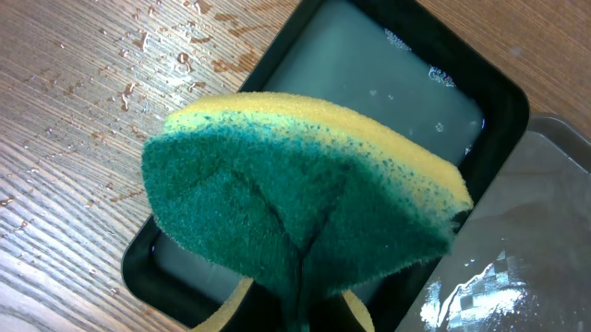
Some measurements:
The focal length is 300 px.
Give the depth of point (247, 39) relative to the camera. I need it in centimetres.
23.6cm.
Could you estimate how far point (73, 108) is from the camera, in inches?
8.7in.
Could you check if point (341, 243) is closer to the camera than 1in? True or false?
False.
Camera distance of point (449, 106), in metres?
0.253m.
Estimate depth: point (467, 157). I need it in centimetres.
25.3cm.
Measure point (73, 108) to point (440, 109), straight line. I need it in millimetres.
291mm.
